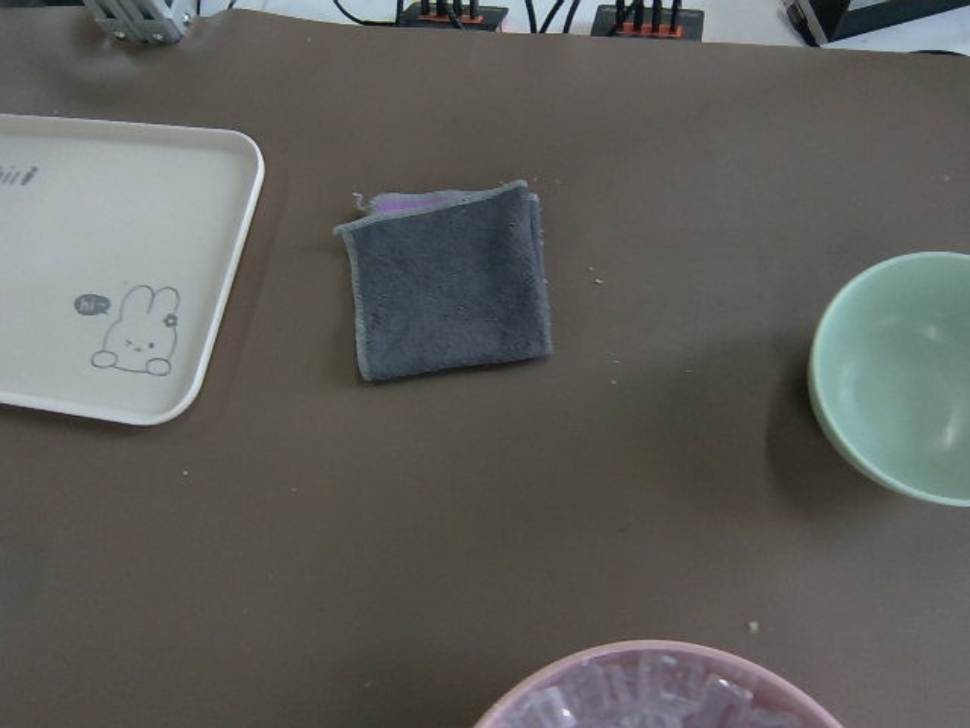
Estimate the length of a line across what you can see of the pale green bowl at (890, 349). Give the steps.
True size ≈ 12.1 cm
Opposite edges: (888, 260), (888, 487)
Apparent size = 487 − 260 = 227 px
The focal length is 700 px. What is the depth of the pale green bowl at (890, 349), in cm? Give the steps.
Distance from the camera = focal length × true size ÷ apparent size = 700 × 12.1 ÷ 227 = 37.3 cm
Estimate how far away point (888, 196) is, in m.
0.45
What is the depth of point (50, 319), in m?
0.49
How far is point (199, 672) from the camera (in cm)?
41.0
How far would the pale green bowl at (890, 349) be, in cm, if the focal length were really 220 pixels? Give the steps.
Distance from the camera = focal length × true size ÷ apparent size = 220 × 12.1 ÷ 227 = 11.7 cm
